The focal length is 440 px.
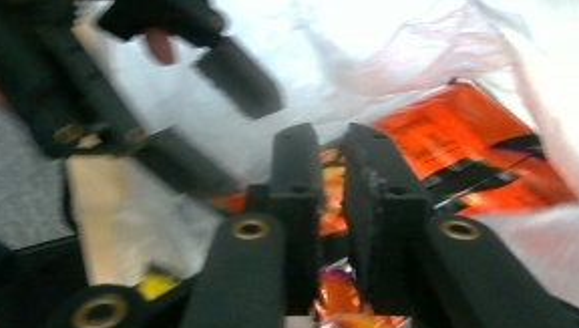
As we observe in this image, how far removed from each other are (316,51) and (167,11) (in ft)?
0.622

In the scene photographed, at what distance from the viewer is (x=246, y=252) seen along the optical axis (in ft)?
0.219

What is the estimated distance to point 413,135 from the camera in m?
0.233

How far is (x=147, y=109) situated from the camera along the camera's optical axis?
12.22 inches

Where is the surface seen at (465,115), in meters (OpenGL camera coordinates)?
(0.100, 0.028, -0.248)

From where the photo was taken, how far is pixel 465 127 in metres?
0.240

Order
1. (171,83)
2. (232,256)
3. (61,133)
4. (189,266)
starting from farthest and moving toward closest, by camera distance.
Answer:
(171,83), (189,266), (61,133), (232,256)

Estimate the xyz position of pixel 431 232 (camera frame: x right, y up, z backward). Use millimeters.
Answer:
(23, -11, -72)

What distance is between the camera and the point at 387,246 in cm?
7.8

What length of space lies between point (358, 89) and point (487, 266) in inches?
10.84

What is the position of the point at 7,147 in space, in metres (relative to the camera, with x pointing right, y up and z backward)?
(-0.651, 0.038, -0.993)

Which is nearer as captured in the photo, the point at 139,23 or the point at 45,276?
the point at 139,23

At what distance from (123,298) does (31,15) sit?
0.380 feet

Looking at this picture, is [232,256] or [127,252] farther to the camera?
[127,252]

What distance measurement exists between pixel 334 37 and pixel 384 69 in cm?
5.1

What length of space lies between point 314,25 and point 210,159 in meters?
0.236

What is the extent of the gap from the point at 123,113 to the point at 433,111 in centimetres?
17.3

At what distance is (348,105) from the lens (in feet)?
1.042

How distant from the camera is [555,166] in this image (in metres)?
0.228

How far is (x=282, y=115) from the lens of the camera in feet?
1.005

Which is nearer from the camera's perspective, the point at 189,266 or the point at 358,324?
the point at 358,324

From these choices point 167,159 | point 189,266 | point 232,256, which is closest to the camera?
point 232,256

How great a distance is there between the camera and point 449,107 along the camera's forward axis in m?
0.253
